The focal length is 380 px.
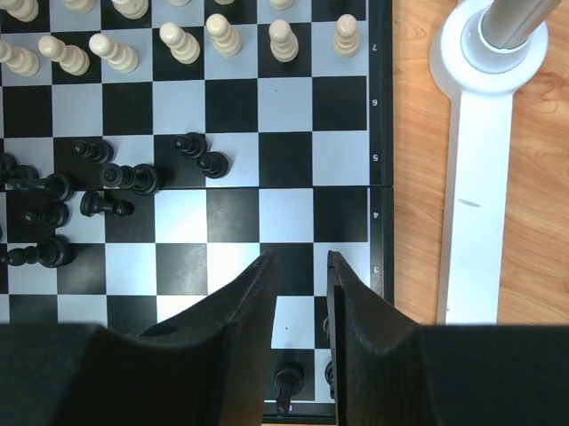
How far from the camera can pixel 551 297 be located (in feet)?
0.725

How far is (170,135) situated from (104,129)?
0.134 ft

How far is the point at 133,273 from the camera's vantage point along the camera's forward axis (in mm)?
239

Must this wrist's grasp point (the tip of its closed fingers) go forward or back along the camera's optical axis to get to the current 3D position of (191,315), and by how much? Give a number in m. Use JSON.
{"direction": "back", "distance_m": 0.062}

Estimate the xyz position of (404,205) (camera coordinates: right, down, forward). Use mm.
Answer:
(75, -5, 232)

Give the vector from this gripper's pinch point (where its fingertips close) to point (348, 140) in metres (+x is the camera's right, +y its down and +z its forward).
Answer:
(0.031, -0.061, 0.070)

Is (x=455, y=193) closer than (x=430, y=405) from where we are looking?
No

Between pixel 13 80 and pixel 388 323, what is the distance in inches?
10.70

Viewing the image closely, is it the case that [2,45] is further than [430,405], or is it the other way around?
[2,45]

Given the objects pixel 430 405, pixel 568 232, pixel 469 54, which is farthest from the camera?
pixel 568 232

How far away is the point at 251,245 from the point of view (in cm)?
22.9

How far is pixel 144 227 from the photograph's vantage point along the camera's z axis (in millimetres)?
237

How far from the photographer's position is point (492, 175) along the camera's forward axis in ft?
0.673

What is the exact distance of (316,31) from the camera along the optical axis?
0.220 metres

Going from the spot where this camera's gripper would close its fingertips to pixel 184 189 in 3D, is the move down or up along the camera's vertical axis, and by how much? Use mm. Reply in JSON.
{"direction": "up", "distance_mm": 33}

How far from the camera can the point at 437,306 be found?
0.755ft

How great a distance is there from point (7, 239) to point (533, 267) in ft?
1.068

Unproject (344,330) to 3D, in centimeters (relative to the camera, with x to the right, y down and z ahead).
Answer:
(1.3, 2.6, 8.3)

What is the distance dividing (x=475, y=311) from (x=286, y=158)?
0.458ft

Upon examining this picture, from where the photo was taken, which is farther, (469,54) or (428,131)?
(428,131)

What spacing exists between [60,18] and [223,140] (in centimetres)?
12.5

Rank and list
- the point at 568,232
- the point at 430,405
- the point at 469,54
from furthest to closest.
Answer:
the point at 568,232 → the point at 469,54 → the point at 430,405

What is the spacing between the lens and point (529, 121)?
0.220 m

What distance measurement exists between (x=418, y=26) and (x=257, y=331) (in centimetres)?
21.3

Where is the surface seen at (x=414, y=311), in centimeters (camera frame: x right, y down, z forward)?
(8.1, 6.2, 23.3)

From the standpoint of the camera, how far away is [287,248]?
0.226m

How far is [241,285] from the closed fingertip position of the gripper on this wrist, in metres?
0.046
